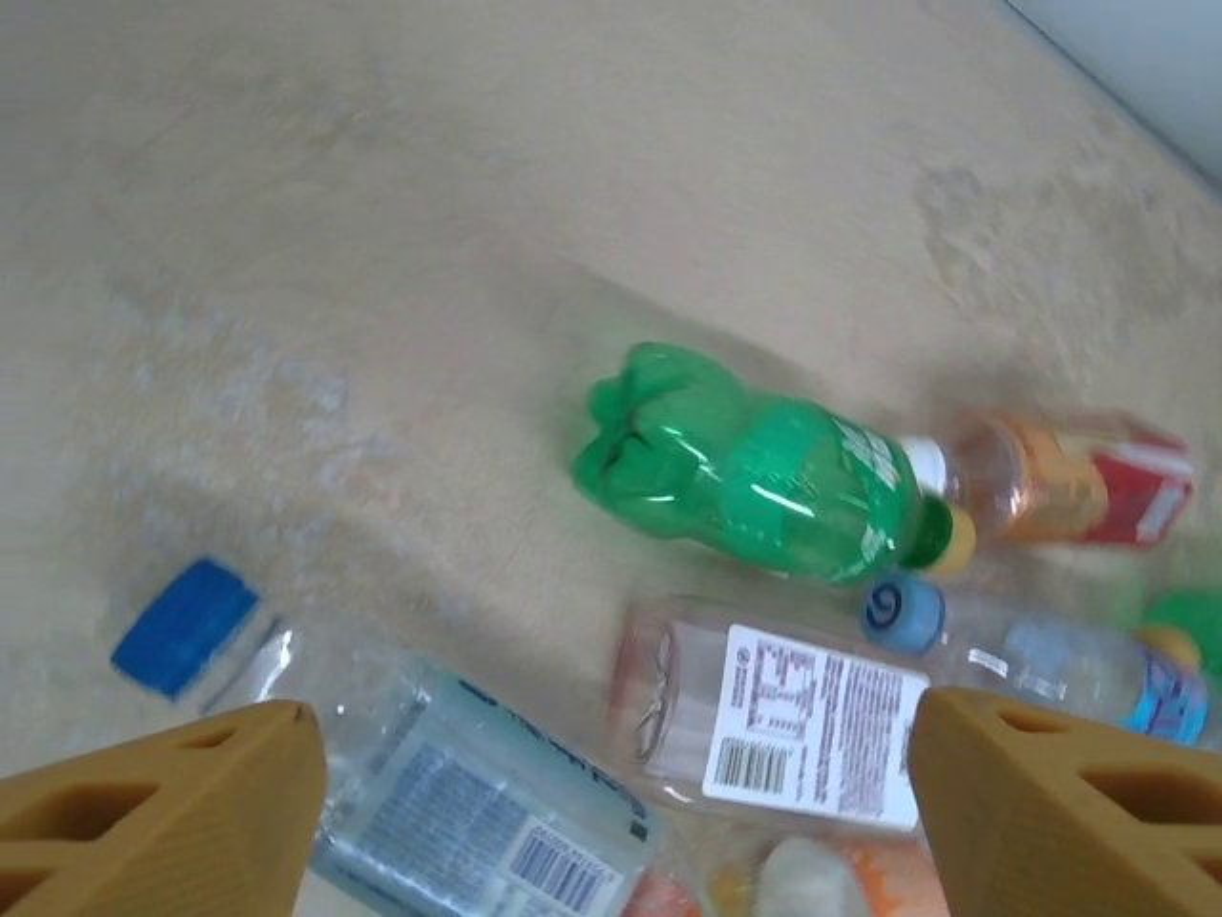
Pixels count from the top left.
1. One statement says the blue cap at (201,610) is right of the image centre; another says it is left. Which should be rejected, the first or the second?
the first
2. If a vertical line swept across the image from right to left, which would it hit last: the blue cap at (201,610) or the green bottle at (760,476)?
the blue cap
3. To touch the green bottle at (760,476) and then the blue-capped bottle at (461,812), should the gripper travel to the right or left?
left
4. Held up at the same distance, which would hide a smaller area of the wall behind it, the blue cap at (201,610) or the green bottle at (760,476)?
the blue cap
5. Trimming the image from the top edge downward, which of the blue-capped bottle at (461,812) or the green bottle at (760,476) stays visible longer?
the blue-capped bottle
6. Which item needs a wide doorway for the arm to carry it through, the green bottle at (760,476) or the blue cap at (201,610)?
the green bottle
